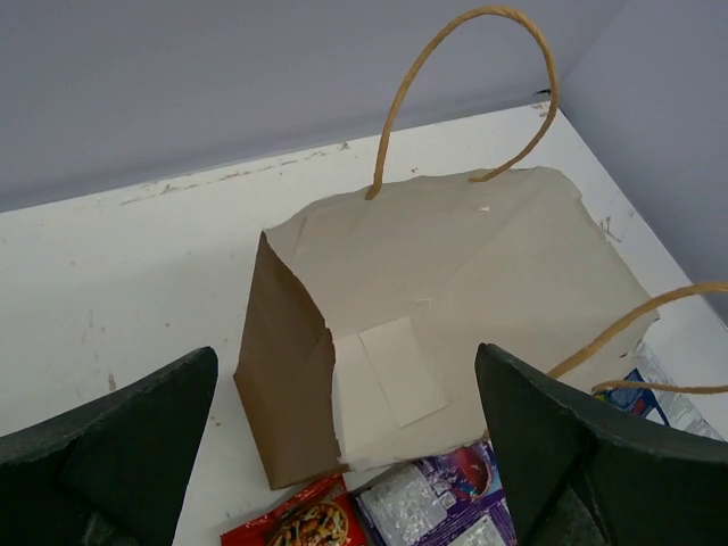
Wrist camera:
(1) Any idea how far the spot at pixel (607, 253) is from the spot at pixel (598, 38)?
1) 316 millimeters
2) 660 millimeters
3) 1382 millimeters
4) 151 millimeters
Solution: 2
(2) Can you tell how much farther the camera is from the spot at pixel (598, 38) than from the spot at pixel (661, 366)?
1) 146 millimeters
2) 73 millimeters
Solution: 1
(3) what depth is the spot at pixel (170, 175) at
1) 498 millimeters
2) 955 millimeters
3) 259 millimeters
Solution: 1
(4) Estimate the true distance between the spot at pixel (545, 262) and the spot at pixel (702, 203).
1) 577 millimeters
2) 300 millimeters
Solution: 1
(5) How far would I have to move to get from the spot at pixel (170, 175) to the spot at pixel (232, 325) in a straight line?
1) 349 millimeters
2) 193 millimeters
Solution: 2
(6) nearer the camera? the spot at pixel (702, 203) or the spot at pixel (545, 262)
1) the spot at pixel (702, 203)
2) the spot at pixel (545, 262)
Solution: 2
